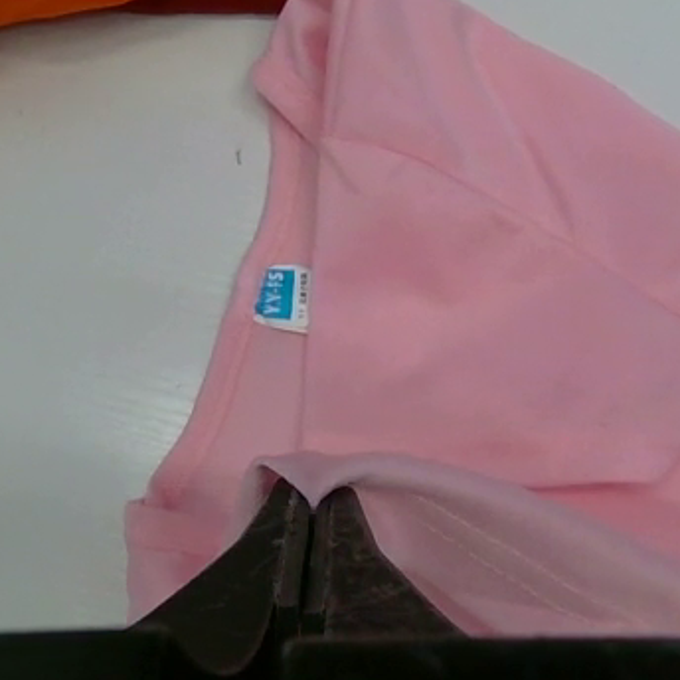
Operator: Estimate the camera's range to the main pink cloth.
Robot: 0.271 m
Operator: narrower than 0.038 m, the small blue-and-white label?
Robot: Yes
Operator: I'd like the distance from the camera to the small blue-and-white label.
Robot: 0.292 m
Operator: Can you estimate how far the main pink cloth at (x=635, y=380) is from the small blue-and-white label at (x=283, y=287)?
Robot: 0.132 m
